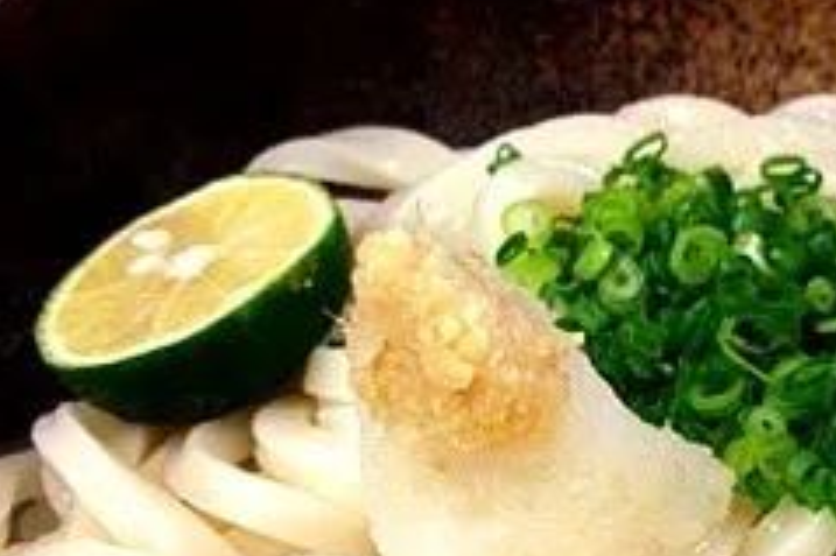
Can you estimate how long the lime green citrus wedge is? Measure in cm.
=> 3.6 centimeters
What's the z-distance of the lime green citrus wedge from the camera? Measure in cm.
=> 37.8 centimeters
